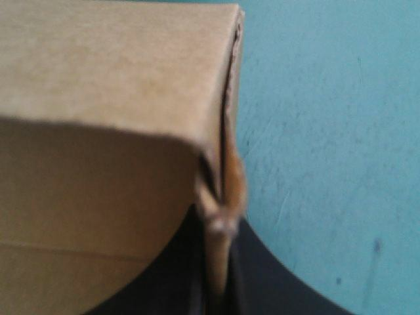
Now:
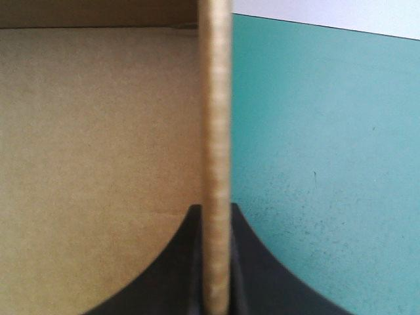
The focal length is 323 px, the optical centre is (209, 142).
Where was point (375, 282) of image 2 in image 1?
out of view
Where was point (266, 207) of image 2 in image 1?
[299, 113]
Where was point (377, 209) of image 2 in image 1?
out of view
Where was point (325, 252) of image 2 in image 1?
[388, 164]
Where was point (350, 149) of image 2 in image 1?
[405, 25]
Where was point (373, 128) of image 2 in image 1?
out of view
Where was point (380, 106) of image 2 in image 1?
out of view
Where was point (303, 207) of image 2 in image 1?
[351, 107]
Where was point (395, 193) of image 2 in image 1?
out of view
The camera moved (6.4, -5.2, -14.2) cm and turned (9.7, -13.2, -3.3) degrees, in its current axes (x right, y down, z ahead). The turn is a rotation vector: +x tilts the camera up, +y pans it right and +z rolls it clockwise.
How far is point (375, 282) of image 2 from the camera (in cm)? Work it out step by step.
Same point in image 1: out of view, so can't triangulate
Depth ~ 32.5 cm
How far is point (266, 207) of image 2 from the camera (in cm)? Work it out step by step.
Same point in image 1: (299, 113)
Lens distortion: small
Corrected for the turn = (299, 113) rotated by (-9.7, 13.2, 3.3) degrees = (387, 176)
Disparity in x = 387 - 266 = 121 px
Pixels from centre = 387 - 209 = 178 px
Depth = (focal length * move right - pixels from centre * move ahead) / disparity = (323 * 6.4 - 178 * (-14.2)) / 121 = (2067.2 - (-2527.6)) / 121 = 4594.8 / 121 = 38.0 cm
